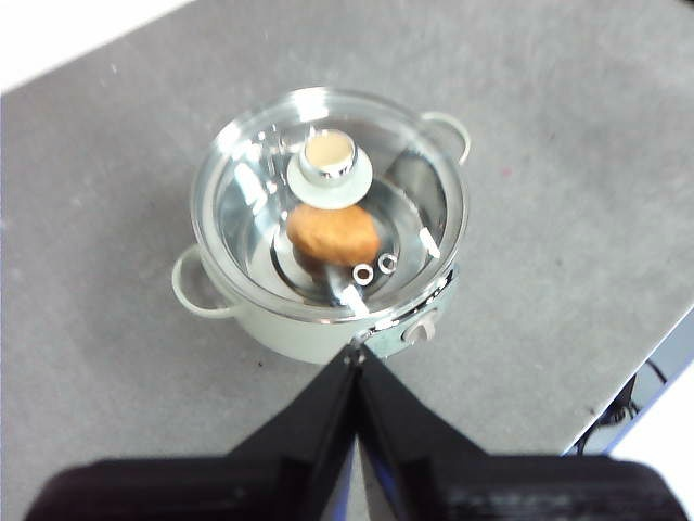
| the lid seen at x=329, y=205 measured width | 9.2 inches |
